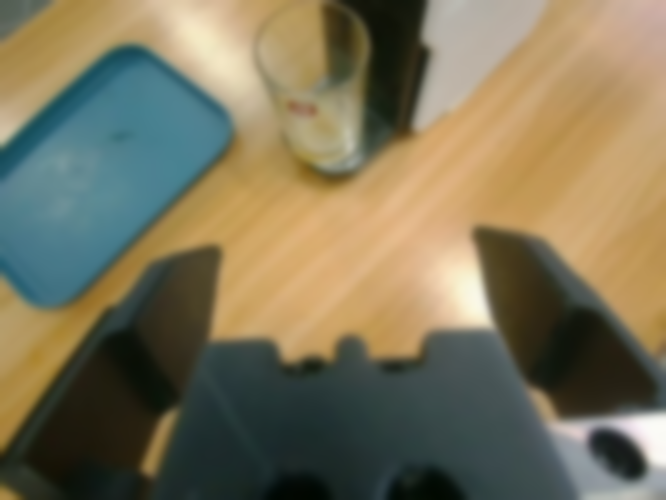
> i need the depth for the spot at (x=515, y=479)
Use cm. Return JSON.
{"estimate_cm": 3.7}
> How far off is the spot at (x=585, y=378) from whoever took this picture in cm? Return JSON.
{"estimate_cm": 7.0}
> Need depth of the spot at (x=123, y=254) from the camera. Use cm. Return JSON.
{"estimate_cm": 29.3}
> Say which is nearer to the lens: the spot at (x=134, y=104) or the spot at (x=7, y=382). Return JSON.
{"estimate": "spot at (x=7, y=382)"}
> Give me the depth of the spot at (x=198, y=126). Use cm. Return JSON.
{"estimate_cm": 32.3}
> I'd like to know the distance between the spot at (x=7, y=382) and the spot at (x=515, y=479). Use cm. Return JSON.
{"estimate_cm": 38.2}
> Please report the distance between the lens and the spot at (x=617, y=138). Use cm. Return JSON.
{"estimate_cm": 30.4}
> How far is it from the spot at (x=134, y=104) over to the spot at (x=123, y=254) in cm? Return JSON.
{"estimate_cm": 15.3}
